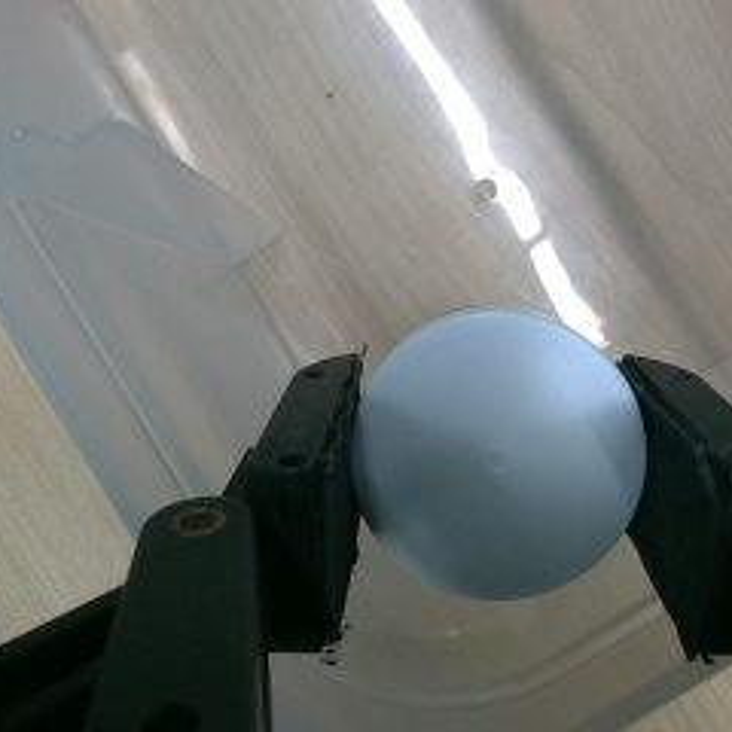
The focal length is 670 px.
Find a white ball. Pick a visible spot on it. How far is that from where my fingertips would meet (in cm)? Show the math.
Where the fingertips would meet: at (484, 404), depth ~ 11.2 cm
White ball: at (498, 449), depth ~ 8.6 cm
Ahead = object depth - fingertip depth = 8.6 - 11.2 = -2.6 cm
Right of the fingertips ~ 0.0 cm
Down from the fingertips ~ 0.4 cm
Distance = sqrt(ahead**2 + right**2 + down**2) = sqrt((-2.6)**2 + 0.0**2 + 0.4**2) = 2.6 cm
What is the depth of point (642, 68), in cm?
17.8
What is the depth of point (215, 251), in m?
0.182
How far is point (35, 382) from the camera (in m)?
0.185
